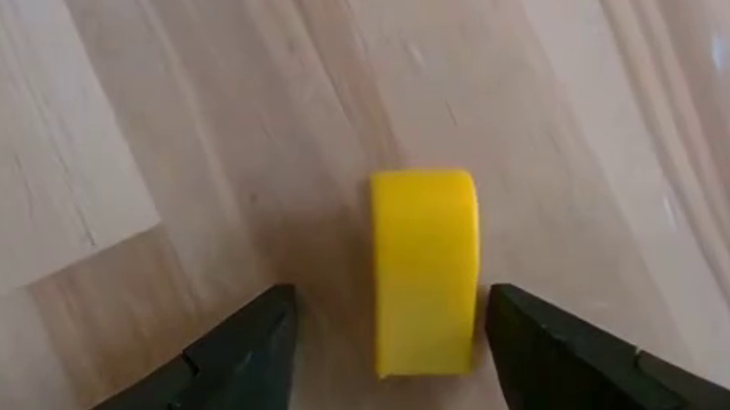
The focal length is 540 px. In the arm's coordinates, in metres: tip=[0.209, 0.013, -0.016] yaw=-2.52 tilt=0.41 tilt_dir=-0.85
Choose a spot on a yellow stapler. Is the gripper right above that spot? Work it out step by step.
Yellow stapler: pixel (425, 272)
Going straight down, the gripper lands at: (402, 302)
Error right in the image ≈ 0.003 m
Error up in the image ≈ 0.008 m
Image right, in the arm's axes = (cos(yaw), sin(yaw)) = (cos(-2.52), sin(-2.52)) = (-0.813, -0.582)
Image up, in the arm's axes = (-sin(yaw), cos(yaw)) = (0.582, -0.813)
Move = error right × image right + error up × image up = 0.003 × (-0.813, -0.582) + 0.008 × (0.582, -0.813) = (0.002, -0.008) m
Target = tip + move = (0.209, 0.013) + (0.002, -0.008) = (0.211, 0.005) m
Length of the move = √(0.002² + (-0.008)²) = 0.008 m
Lined up (within 0.02 m)? 0.008 < 0.02, so yes
